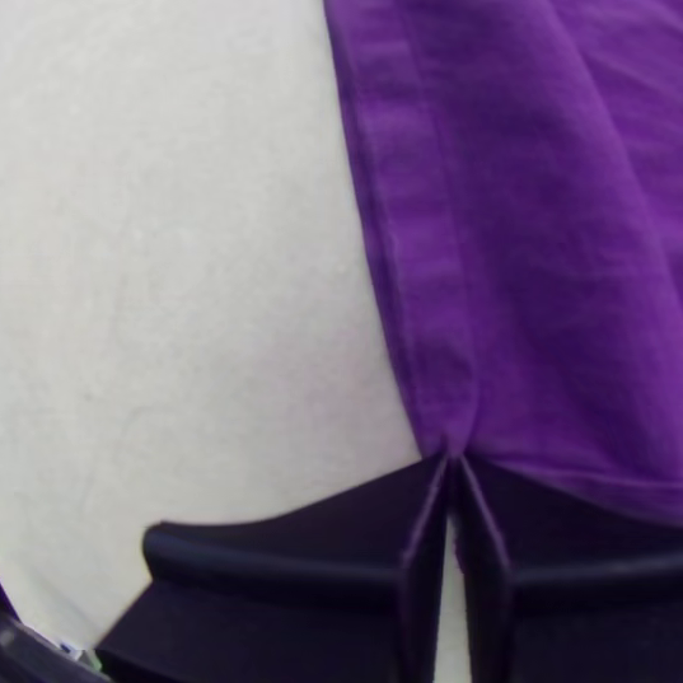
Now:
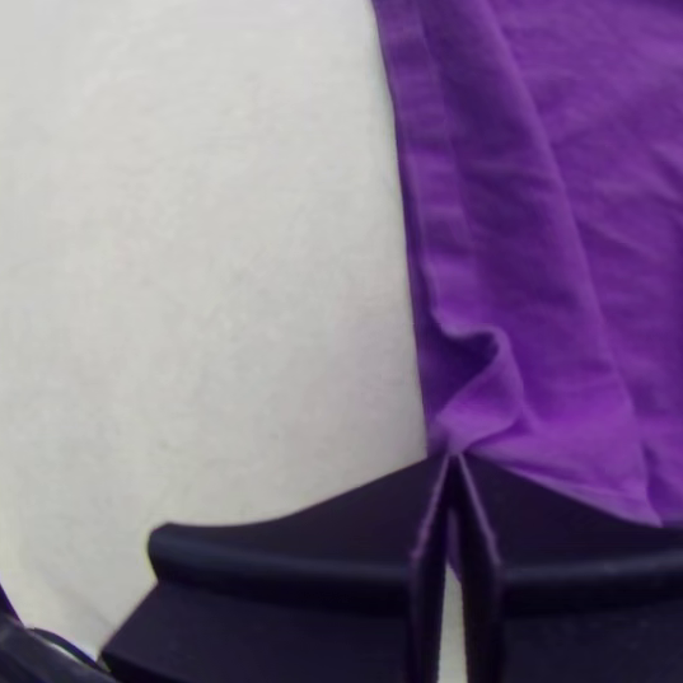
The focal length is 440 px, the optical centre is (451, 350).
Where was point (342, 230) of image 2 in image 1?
[266, 95]
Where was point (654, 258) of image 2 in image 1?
[680, 98]
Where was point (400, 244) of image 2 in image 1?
[336, 99]
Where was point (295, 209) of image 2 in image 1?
[212, 84]
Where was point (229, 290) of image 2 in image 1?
[142, 192]
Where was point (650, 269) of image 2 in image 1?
[678, 110]
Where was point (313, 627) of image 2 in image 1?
on the gripper
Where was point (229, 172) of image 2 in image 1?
[144, 66]
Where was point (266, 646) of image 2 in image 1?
on the gripper
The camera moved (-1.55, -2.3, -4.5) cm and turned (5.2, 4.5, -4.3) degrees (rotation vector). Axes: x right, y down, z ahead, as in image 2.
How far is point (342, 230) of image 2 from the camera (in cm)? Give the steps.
Match in image 1: (266, 95)
Lens distortion: too large to triangulate
Estimated depth ~ 14.4 cm
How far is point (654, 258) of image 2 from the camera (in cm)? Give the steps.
Match in image 1: (680, 98)
Lens distortion: too large to triangulate
Estimated depth ~ 15.5 cm
